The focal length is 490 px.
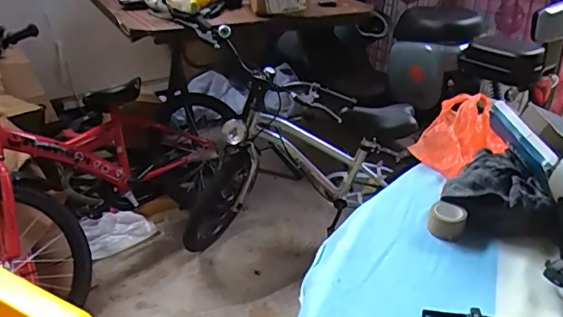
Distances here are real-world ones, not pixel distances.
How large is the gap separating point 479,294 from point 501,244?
0.277 feet

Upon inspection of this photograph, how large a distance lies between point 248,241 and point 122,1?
1.000 m

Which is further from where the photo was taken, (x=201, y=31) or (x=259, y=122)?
(x=259, y=122)

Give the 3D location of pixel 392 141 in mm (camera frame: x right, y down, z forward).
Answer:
(356, -53, 1573)

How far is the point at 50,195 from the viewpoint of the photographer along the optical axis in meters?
1.555

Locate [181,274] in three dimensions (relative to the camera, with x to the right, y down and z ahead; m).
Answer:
(-0.347, 0.401, 1.704)

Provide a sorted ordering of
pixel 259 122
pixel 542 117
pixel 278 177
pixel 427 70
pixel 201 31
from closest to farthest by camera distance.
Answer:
pixel 542 117
pixel 201 31
pixel 259 122
pixel 427 70
pixel 278 177

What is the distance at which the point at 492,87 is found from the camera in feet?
6.840

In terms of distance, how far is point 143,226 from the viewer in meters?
1.933

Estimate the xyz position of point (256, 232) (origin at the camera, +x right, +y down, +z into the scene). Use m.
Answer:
(-0.097, 0.292, 1.944)

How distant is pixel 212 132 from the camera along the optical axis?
2.903 metres

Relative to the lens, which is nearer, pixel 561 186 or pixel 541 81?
pixel 561 186

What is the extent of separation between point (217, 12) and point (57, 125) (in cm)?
119.4

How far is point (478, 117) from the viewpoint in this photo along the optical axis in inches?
27.80

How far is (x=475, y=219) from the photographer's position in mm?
521

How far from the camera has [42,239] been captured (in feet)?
5.008

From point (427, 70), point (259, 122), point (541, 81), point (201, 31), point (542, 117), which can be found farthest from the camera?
point (427, 70)

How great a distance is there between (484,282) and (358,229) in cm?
13.7

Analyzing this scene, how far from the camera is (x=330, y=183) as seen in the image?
5.704 feet

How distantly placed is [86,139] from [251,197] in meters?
0.806

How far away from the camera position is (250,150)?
162.0 centimetres

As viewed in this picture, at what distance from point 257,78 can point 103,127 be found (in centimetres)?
68.0

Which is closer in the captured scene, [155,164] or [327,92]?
[327,92]
